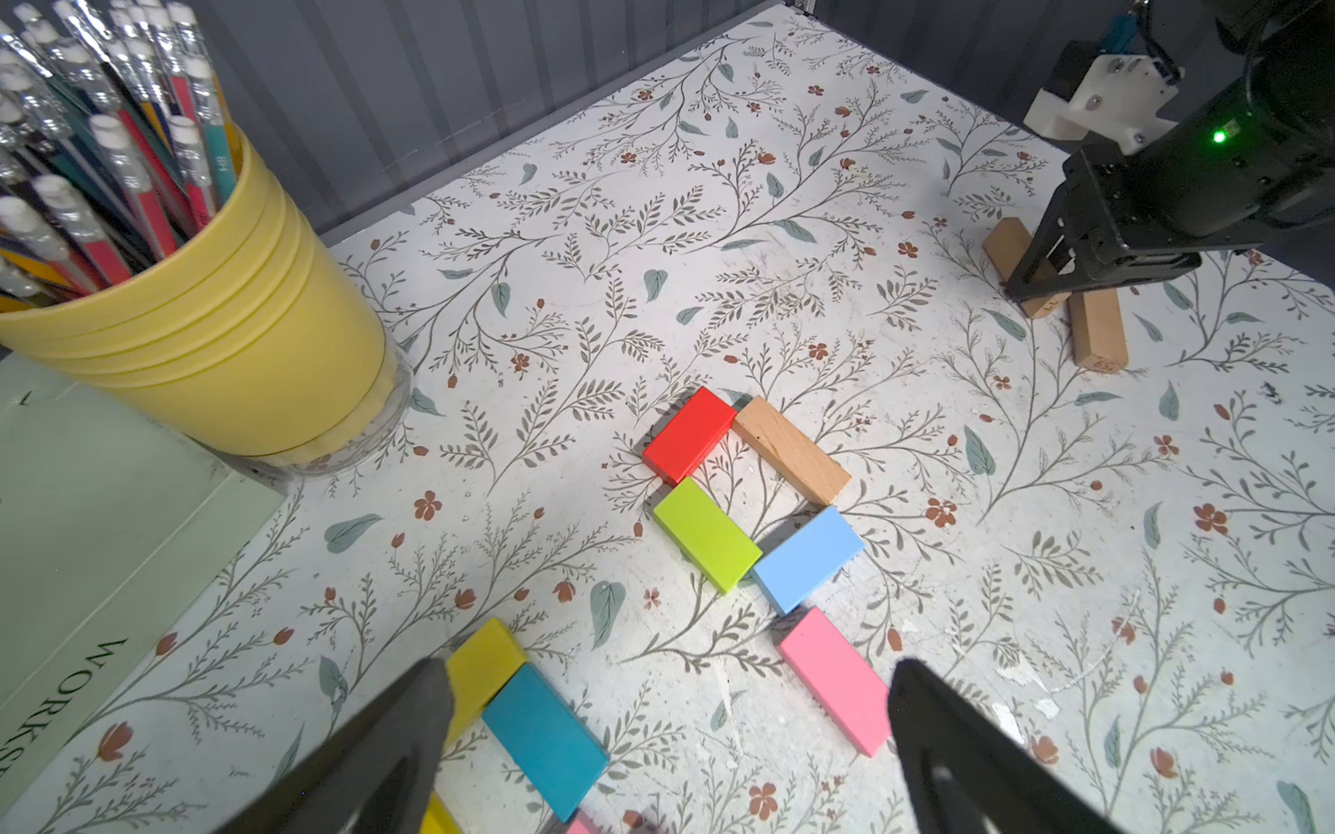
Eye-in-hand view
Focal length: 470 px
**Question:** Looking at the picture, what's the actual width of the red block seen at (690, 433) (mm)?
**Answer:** Probably around 31 mm.

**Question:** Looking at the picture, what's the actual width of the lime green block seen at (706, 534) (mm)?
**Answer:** Probably around 31 mm.

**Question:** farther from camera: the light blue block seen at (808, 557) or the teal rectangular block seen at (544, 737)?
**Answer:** The light blue block, by depth.

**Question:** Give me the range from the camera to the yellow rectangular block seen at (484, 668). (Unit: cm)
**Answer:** 23.7 cm from the camera.

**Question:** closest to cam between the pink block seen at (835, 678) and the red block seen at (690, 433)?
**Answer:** Should be the pink block.

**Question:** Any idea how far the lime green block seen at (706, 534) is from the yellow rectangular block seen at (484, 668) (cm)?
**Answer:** Just about 13.2 cm.

